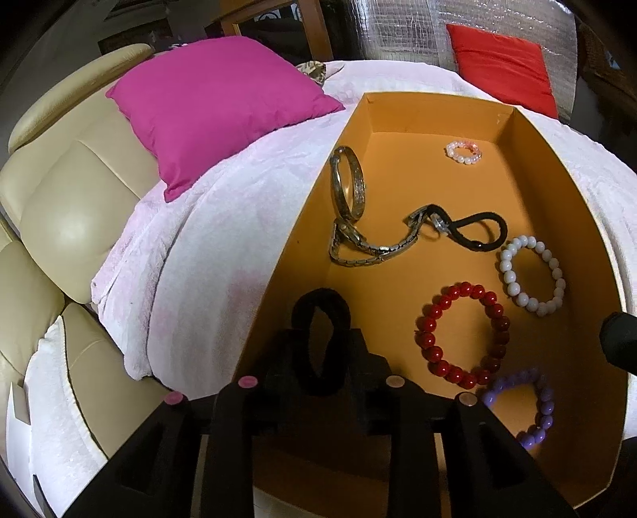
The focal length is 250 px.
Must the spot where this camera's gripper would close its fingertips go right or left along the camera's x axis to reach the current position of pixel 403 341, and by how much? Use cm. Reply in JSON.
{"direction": "right", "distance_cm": 5.1}

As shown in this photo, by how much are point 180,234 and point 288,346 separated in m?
0.241

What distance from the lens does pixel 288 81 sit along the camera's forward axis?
370 mm

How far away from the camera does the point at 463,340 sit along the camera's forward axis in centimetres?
12.3

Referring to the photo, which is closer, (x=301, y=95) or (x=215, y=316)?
(x=215, y=316)

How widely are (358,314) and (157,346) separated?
0.207 meters

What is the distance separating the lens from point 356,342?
10.4 centimetres

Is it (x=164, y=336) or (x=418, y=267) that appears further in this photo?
(x=164, y=336)

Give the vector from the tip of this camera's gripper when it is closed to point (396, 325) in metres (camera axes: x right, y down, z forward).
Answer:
(0.048, -0.003, 0.011)

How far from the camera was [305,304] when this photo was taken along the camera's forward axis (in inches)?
4.69

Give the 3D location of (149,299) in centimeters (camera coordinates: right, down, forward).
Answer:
(-18.8, 2.9, 22.4)

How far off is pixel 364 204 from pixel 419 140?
139 mm

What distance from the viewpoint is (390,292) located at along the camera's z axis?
0.509ft

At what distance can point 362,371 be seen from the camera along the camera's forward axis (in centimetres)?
8.6

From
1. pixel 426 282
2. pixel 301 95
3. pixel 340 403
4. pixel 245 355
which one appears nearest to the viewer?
pixel 245 355

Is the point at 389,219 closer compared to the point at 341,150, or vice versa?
the point at 341,150

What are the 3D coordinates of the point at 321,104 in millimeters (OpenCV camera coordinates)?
(7, -339, 407)

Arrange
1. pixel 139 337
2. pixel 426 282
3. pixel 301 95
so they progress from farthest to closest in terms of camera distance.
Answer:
pixel 301 95 > pixel 139 337 > pixel 426 282

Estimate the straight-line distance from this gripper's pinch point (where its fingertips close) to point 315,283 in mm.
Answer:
41

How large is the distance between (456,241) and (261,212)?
0.185 meters

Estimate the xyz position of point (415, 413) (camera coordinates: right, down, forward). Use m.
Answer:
(0.030, 0.042, 0.062)

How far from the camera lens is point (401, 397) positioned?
0.068 m

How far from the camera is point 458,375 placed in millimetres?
109

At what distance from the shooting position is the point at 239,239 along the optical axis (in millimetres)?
230

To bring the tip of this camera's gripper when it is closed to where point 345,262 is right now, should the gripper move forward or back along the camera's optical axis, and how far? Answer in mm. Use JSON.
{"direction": "forward", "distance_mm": 44}

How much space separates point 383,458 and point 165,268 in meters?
0.279

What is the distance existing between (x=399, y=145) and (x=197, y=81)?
0.373m
